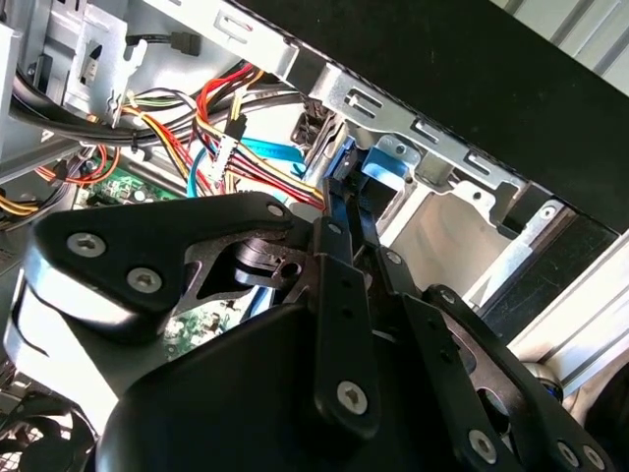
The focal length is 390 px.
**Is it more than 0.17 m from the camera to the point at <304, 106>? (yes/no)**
Yes.

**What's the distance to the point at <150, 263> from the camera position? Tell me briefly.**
It's 0.076 m away.

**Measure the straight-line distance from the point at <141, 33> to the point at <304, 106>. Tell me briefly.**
0.123 m

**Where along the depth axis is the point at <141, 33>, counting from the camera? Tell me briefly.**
0.265 m, roughly.

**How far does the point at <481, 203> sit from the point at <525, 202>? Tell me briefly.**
0.016 m

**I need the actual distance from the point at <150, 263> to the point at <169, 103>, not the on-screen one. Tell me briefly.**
Around 0.229 m.

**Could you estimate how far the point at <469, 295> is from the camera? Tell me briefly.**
0.160 m.

